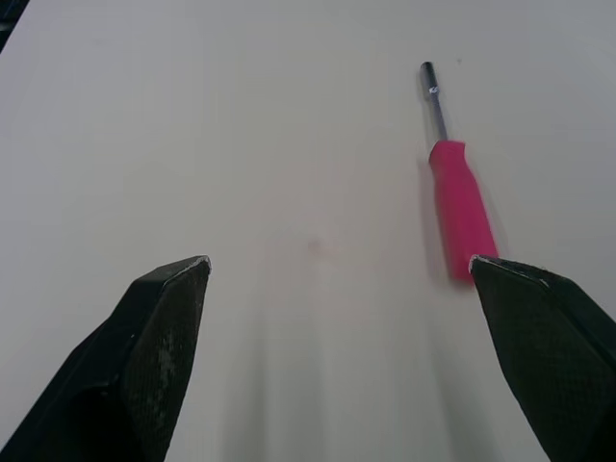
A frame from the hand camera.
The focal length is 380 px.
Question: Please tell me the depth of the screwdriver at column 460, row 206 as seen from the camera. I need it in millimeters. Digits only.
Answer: 187

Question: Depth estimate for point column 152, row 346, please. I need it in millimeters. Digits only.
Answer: 64

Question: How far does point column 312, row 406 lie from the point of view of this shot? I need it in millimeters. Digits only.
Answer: 156

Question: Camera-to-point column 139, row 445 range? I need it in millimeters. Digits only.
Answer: 60

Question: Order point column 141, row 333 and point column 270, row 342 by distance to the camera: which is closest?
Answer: point column 141, row 333

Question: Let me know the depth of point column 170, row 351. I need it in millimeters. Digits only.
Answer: 73

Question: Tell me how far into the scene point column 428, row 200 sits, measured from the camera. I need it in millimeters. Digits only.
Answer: 212

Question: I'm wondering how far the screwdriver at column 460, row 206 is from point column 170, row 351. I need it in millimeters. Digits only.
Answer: 157

